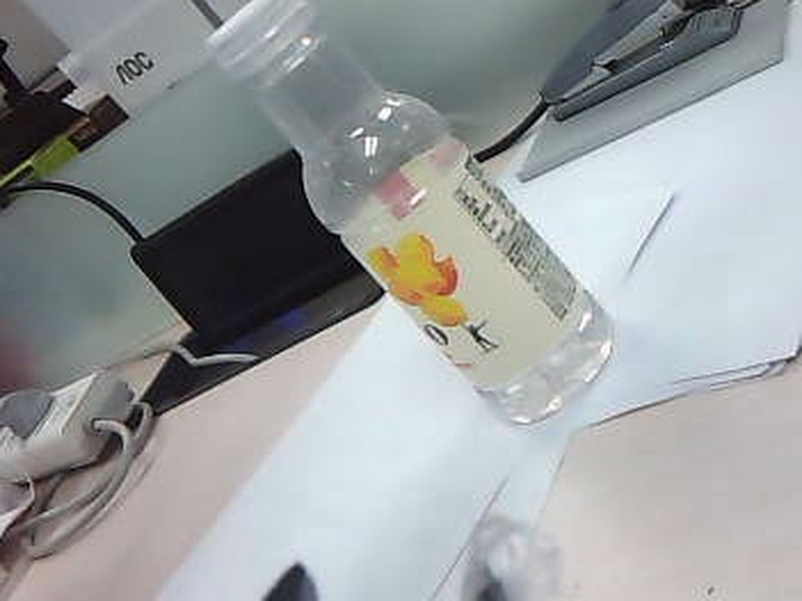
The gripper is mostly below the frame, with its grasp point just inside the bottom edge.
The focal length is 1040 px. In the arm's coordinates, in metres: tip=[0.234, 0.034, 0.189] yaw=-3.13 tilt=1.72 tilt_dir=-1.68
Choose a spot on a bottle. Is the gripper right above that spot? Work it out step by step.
Bottle: at (430, 236)
Spot straight below the gripper: below the image
Gap right in the image ≈ -0.068 m
Gap up in the image ≈ 0.288 m
Image right, in the arm's axes = (cos(yaw), sin(yaw)) = (cos(-3.13), sin(-3.13)) = (-1.000, -0.012)
Image up, in the arm's axes = (-sin(yaw), cos(yaw)) = (0.012, -1.000)
Move = gap right × image right + gap up × image up = -0.068 × (-1.000, -0.012) + 0.288 × (0.012, -1.000) = (0.071, -0.287) m
Target = tip + move = (0.234, 0.034) + (0.071, -0.287) = (0.305, -0.253) m
Length of the move = √(0.071² + (-0.287)²) = 0.296 m
Lined up (within 0.02 m)? 0.296 ≥ 0.02, so no
